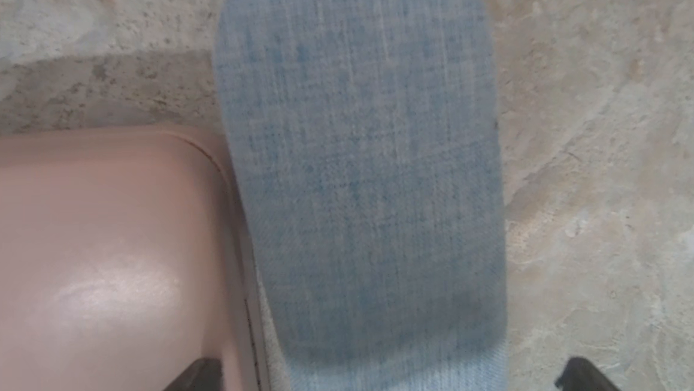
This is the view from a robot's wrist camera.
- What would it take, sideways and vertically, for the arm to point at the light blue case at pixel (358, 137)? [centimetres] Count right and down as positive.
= [-1, -5]
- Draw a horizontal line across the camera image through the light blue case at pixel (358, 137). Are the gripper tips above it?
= no
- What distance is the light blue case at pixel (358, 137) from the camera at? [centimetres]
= 8
